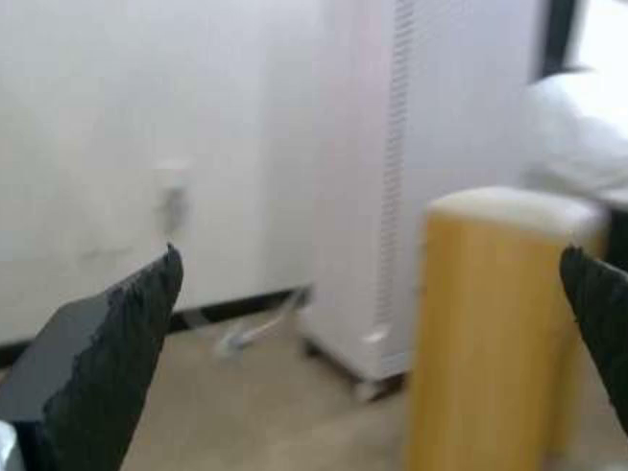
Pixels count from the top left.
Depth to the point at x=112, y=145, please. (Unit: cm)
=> 130.2 cm or so.
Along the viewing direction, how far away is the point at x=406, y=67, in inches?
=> The point at x=406, y=67 sits about 41.3 in away.
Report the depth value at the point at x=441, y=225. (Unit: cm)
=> About 82.5 cm from the camera.
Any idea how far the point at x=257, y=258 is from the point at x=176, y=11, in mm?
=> ~608 mm
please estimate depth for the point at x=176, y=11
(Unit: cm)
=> Approximately 133.4 cm.
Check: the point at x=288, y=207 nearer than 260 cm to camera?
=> yes
